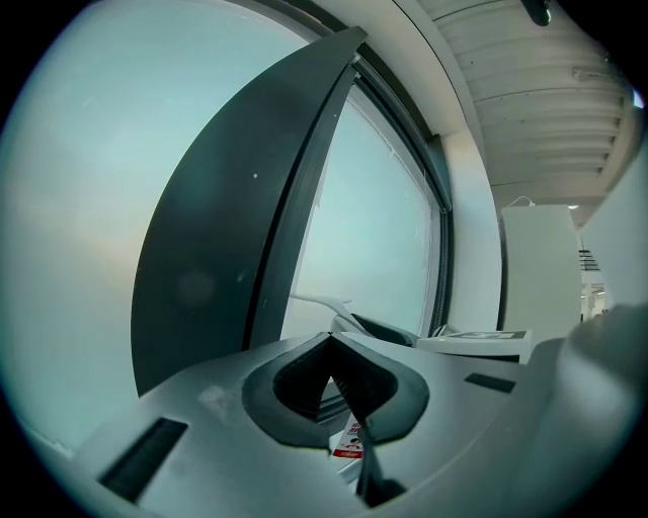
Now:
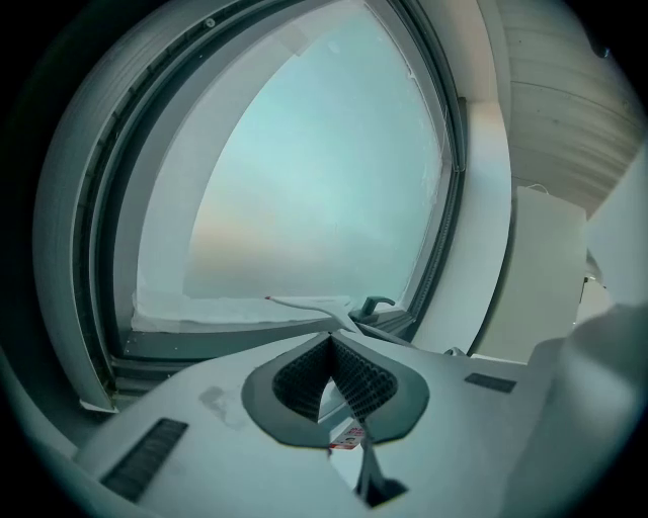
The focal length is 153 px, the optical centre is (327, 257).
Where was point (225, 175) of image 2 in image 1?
[298, 309]
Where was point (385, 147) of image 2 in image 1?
[382, 238]
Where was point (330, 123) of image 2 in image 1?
[346, 249]
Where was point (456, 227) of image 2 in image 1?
[454, 262]
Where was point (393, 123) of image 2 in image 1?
[385, 214]
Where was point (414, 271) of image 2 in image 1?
[425, 311]
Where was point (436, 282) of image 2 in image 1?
[446, 315]
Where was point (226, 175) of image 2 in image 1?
[299, 308]
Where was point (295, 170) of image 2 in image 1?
[332, 290]
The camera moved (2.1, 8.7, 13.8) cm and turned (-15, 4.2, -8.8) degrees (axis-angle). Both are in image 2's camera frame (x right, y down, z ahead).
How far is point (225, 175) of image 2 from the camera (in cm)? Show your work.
Match in image 1: (298, 309)
Lens distortion: too large to triangulate
Estimated depth ≈ 11.7 cm
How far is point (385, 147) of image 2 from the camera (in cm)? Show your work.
Match in image 1: (382, 238)
Lens distortion: too large to triangulate
Estimated depth ≈ 26.3 cm
